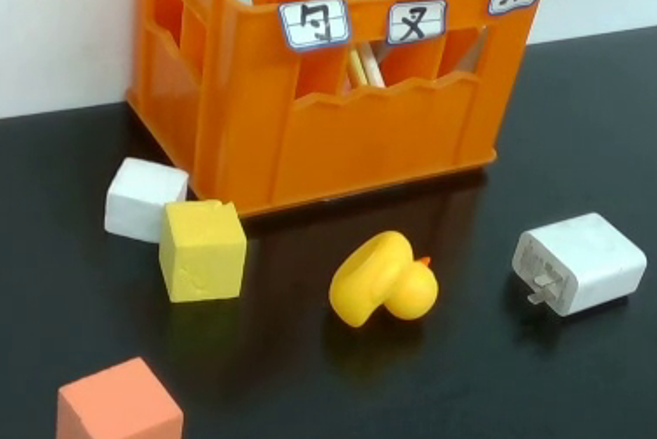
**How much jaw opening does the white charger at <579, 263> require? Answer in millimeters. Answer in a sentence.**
Width-wise, the white charger at <579, 263> comes in at 63 mm.

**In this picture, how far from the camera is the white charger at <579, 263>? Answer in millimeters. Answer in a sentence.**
The camera depth at the white charger at <579, 263> is 556 mm.

